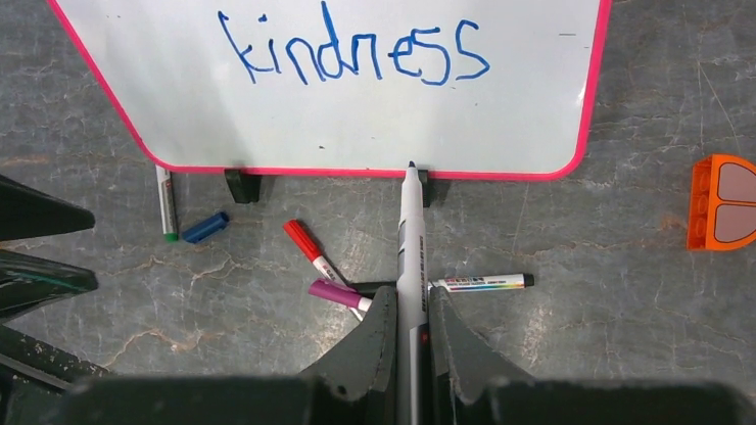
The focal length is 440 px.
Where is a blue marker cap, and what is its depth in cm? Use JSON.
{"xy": [217, 222], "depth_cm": 37.8}
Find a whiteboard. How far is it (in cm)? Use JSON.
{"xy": [268, 85], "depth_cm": 30.3}
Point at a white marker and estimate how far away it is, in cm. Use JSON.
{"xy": [412, 283], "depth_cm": 13.3}
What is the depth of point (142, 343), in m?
0.397
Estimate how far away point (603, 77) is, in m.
0.334
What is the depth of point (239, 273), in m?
0.382
